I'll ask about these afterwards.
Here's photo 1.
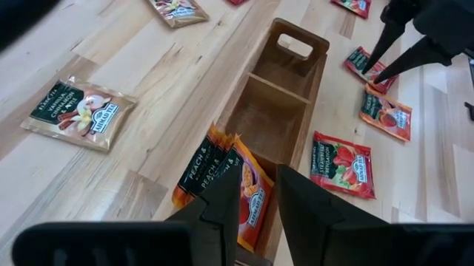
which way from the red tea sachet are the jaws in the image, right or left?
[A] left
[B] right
[A]
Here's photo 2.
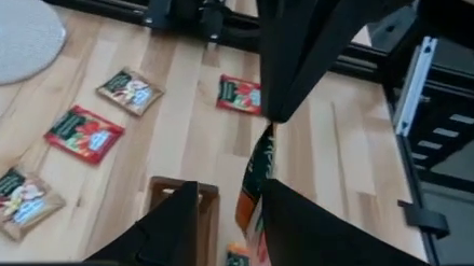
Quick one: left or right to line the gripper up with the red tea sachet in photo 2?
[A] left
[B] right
[A]
